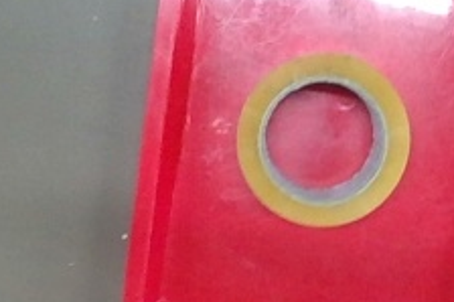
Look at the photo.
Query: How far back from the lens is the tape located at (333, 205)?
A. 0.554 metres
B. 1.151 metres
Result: A
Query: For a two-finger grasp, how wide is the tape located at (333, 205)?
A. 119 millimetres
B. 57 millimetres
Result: A
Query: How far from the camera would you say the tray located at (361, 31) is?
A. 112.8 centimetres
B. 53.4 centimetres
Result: B
